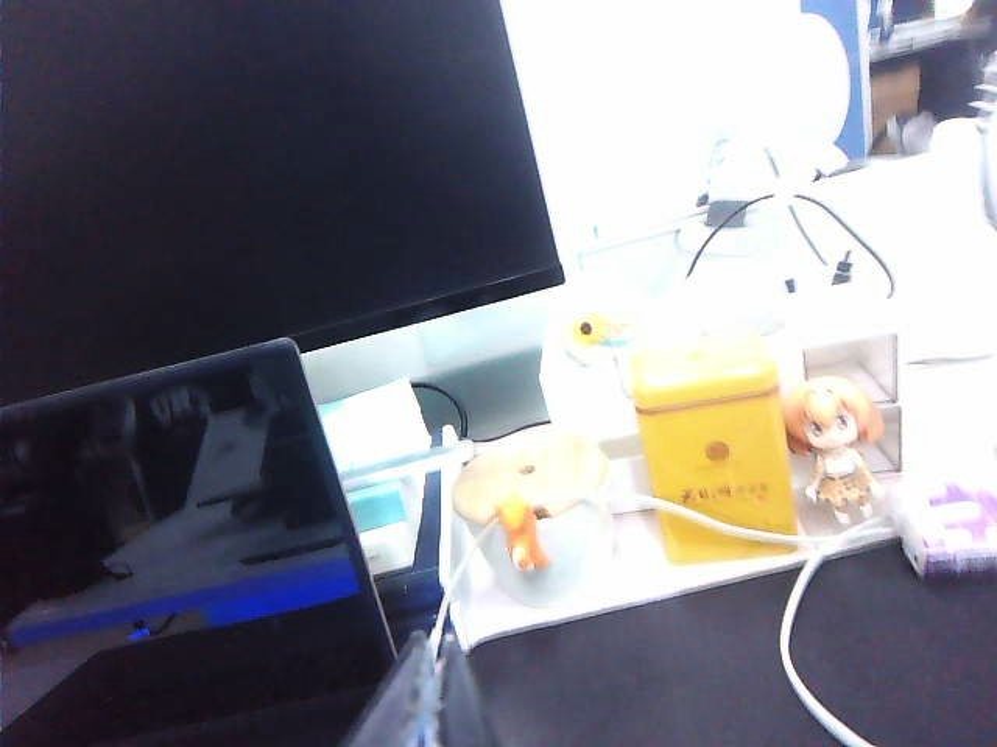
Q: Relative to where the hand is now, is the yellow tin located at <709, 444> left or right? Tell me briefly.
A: Right!
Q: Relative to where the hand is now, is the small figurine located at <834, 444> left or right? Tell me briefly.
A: Right!
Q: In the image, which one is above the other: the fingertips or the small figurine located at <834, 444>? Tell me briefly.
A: The small figurine located at <834, 444> appears above the fingertips in the image.
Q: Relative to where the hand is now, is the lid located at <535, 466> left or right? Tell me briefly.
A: Right!
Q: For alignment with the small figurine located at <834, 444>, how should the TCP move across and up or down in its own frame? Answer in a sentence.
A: You'd move 206 mm right and 188 mm down.
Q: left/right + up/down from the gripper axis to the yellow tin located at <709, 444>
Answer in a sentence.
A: Move the gripper 125 mm right and 180 mm down.
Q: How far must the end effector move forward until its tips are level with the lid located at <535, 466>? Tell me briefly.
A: Roughly 304 mm ahead of the tips.
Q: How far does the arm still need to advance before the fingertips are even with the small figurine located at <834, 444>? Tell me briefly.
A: Around 295 mm forward.
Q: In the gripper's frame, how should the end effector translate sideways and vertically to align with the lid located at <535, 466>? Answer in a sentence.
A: In gripper coordinates, pointing the fingers straight at the lid located at <535, 466> calls for a shift of 21 mm right and 216 mm down.
